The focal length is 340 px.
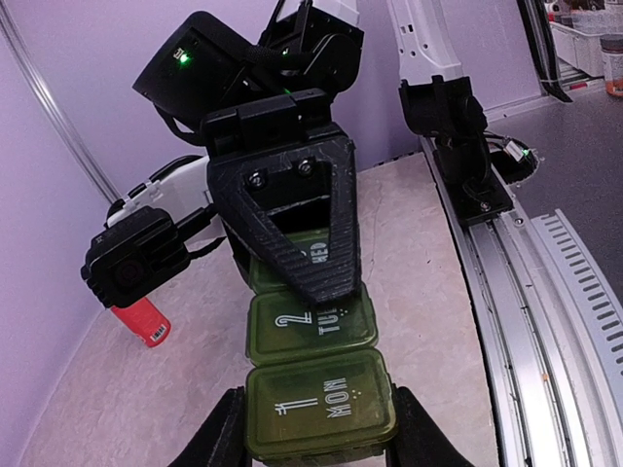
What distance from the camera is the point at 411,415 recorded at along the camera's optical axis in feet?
0.245

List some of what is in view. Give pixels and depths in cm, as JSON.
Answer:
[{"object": "red bottle", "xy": [142, 322], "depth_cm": 43.8}, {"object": "containers", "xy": [314, 384], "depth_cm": 8.8}]

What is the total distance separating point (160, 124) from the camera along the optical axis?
0.674m

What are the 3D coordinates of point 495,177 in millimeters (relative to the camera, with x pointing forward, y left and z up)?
(400, -238, 73)

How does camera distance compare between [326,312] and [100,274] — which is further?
[100,274]

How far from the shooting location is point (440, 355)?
0.265 meters

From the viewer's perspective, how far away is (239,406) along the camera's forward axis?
85 millimetres

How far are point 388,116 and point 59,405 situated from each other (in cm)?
80.4

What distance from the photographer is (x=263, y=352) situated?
0.321ft

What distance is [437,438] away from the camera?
0.209 feet

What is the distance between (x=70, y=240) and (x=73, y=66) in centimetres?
40.8

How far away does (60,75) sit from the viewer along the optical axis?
60.8 cm

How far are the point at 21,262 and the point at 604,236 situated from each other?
0.923 m

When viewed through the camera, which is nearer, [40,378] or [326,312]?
[326,312]

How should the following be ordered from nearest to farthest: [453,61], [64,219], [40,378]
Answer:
[453,61], [40,378], [64,219]

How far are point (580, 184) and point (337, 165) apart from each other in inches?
14.18

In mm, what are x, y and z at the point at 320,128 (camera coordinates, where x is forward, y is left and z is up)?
(158, -4, 50)

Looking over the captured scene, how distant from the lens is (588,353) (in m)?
0.192
